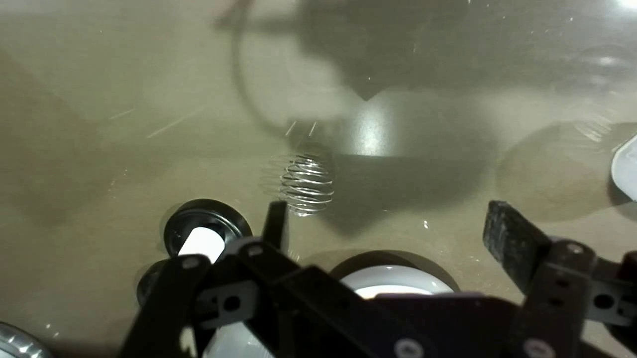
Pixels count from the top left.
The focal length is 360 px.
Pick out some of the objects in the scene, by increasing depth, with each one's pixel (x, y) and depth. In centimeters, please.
1. white bowl: [369, 282], 33.5 cm
2. white plastic object: [206, 241], 35.6 cm
3. black and white dumbbell: [205, 226], 36.7 cm
4. metal wire whisk ball: [306, 182], 36.7 cm
5. white plastic object: [234, 340], 40.8 cm

